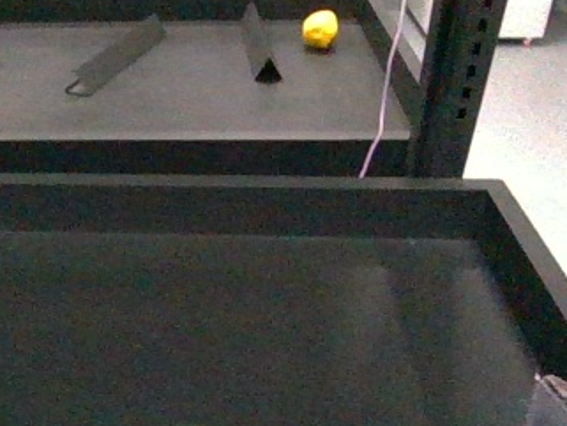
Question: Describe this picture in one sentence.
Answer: An empty black tray fills the foreground, and behind it is a dark shelf holding a rounded yellow object and two long dark pieces, with a thin pale cord hanging by the shelf's post.

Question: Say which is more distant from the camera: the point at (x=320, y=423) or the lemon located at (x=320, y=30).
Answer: lemon located at (x=320, y=30)

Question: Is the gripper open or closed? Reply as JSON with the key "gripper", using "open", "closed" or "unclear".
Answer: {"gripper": "unclear"}

